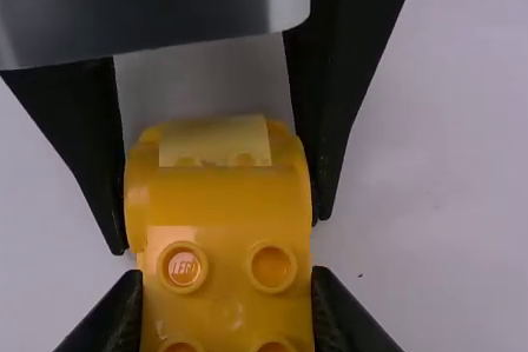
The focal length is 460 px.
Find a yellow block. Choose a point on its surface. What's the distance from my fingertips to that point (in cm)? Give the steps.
Where the fingertips would meet: pixel (229, 296), depth ≈ 9.5 cm
Yellow block: pixel (218, 197), depth ≈ 9.2 cm
Forward = object depth − fingertip depth = 9.2 − 9.5 = -0.3 cm
Right of the fingertips ≈ -0.2 cm
Down from the fingertips ≈ -2.1 cm
Distance = √(forward² + right² + down²) = √((-0.3)² + (-0.2)² + (-2.1)²) = 2.1 cm
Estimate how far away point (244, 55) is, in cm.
18.8
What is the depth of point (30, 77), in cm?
10.7
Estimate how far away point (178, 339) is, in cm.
7.8
